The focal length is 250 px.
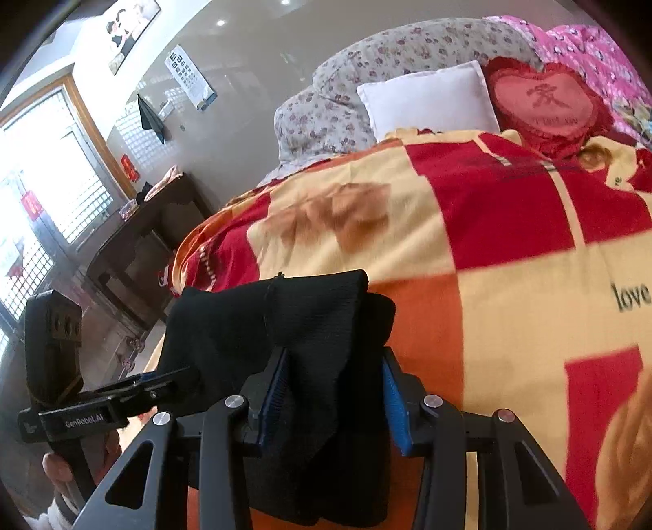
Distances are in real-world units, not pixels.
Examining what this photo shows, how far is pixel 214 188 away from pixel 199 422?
6.025 feet

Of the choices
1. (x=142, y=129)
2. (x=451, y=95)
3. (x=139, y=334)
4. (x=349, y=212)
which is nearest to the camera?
(x=349, y=212)

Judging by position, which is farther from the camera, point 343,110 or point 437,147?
point 343,110

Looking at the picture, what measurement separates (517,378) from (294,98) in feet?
3.506

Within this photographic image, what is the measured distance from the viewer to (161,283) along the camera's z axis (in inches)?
57.84

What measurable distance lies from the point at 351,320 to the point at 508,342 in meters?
0.132

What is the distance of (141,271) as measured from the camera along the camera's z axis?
5.968 ft

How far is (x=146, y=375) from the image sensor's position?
184 mm

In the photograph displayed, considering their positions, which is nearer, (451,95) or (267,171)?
(451,95)

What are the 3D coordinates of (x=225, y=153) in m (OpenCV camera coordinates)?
(-0.641, -0.850, 1.322)

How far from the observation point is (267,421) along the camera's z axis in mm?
73

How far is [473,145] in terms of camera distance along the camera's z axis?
314 millimetres

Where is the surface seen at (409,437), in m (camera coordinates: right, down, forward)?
(0.025, 0.045, 0.064)

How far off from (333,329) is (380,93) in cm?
78.9

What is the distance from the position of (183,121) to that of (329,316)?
1804 millimetres

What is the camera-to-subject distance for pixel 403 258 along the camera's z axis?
22.6cm

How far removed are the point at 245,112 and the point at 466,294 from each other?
1.442 m

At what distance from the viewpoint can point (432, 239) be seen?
21.3cm

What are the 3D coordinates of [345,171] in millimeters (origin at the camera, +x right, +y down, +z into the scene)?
(29, -192, 378)

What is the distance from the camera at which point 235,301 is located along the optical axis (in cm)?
16.7

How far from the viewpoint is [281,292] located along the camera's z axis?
5.42 inches

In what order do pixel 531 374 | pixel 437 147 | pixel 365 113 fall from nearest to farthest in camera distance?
pixel 531 374 < pixel 437 147 < pixel 365 113

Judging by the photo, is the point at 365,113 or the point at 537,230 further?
the point at 365,113
